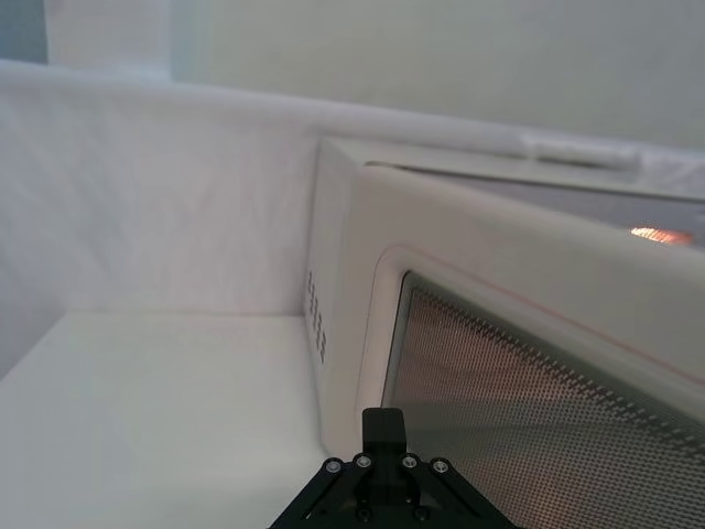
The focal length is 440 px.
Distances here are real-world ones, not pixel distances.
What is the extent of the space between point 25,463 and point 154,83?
390 mm

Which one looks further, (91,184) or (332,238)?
(91,184)

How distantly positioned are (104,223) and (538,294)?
0.52 m

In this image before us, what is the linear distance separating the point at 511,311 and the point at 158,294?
19.75 inches

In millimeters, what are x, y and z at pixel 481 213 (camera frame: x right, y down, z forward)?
(62, -25, 215)

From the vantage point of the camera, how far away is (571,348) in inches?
7.24

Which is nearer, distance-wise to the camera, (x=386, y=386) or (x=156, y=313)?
(x=386, y=386)

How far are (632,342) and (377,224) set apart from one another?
161 mm

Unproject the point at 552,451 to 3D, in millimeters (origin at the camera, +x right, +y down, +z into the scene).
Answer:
(90, 86, 199)

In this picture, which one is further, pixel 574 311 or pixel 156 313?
pixel 156 313

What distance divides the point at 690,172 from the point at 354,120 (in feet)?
1.75

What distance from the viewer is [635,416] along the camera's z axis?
16.6 centimetres

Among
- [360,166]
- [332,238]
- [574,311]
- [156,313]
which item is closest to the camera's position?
[574,311]

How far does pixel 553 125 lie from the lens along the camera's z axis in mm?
731

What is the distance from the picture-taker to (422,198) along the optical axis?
0.820 ft

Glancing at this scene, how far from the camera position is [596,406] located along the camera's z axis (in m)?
0.18

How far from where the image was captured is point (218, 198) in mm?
546

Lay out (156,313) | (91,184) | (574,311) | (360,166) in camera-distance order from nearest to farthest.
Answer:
(574,311) → (360,166) → (91,184) → (156,313)

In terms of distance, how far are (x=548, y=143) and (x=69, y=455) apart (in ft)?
2.13

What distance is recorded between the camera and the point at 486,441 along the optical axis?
231mm

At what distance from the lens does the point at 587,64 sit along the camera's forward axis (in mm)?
715

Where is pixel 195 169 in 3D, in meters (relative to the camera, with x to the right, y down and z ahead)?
(-0.194, -0.116, 0.527)

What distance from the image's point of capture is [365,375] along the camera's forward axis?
0.32m
